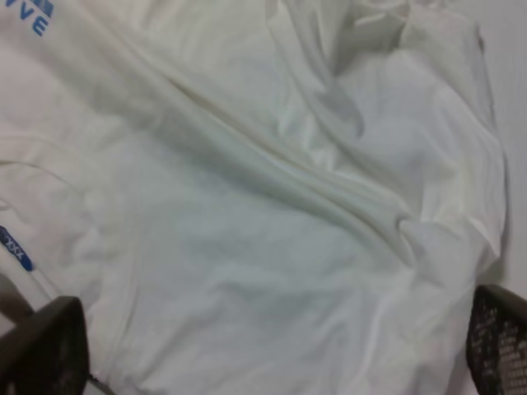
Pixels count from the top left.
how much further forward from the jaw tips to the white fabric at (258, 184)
20.2 centimetres
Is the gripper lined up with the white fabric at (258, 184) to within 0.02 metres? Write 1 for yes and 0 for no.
0
